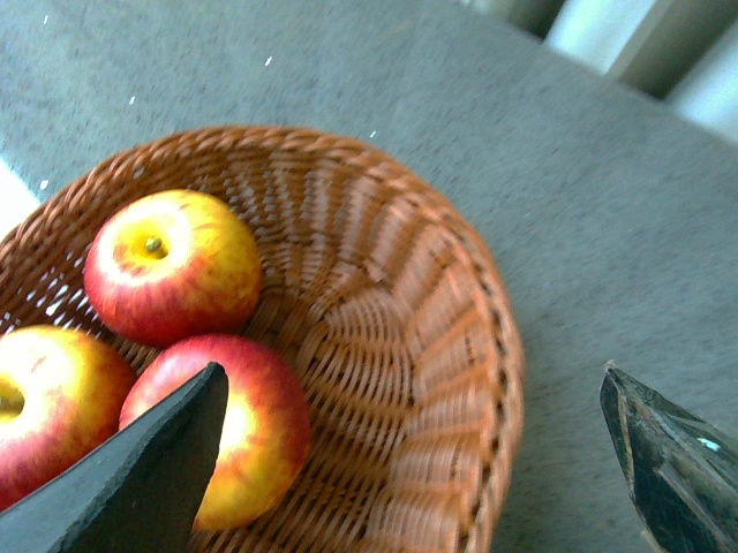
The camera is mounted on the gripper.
(1) If the gripper is at the image centre, which way, right or left, must it move in the image to get away from the apple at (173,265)?
Solution: right
(2) Which half of the photo could be discarded by mistake without losing the apple, left or right?
Solution: right
